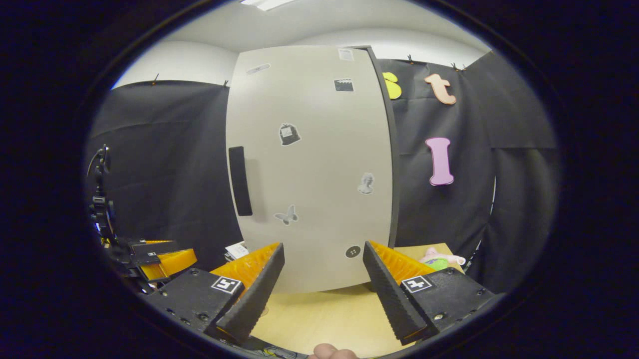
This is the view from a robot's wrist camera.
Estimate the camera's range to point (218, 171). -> 92.8 centimetres
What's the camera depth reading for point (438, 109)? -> 68.2 centimetres
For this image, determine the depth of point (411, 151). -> 80.1 centimetres
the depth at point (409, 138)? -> 79.5 centimetres
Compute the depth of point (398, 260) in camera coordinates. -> 10.1 centimetres
